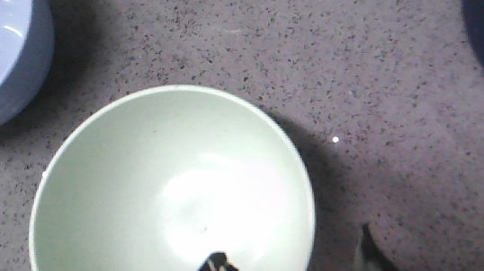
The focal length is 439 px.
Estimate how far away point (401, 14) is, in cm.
27.2
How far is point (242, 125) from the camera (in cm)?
22.4
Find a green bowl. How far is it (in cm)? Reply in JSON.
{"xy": [172, 216], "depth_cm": 25.1}
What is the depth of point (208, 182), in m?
0.25
